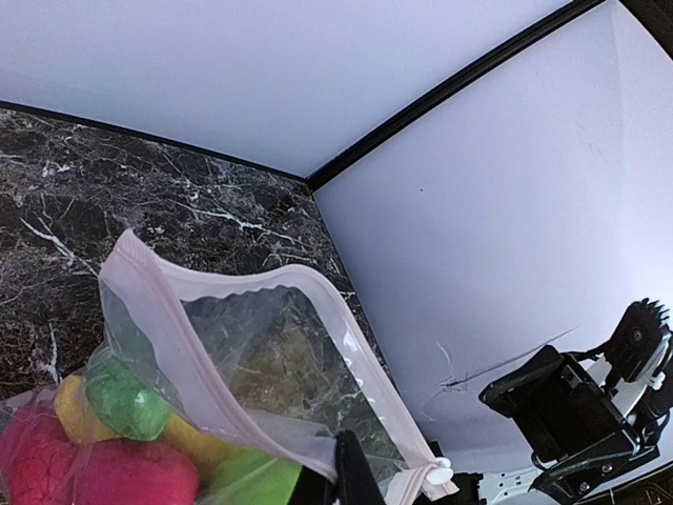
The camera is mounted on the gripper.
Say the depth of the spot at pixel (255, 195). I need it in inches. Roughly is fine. 27in
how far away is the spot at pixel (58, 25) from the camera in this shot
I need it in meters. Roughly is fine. 0.29m
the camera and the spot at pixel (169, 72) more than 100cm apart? Nope
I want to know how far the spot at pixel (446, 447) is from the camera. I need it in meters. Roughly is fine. 0.74m
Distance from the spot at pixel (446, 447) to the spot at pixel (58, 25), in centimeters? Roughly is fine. 106cm
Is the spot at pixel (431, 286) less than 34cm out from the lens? Nope
